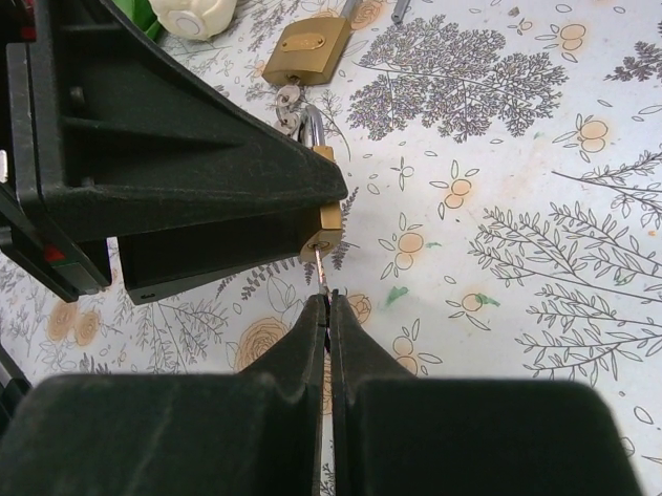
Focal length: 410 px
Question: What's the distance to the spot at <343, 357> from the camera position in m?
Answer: Somewhere near 0.091 meters.

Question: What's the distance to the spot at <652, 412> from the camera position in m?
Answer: Somewhere near 0.136 meters.

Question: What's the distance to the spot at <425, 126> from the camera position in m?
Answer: Somewhere near 0.227 meters.

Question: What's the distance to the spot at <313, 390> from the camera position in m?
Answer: Somewhere near 0.073 meters.

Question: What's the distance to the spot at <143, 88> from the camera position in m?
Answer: Somewhere near 0.125 meters.

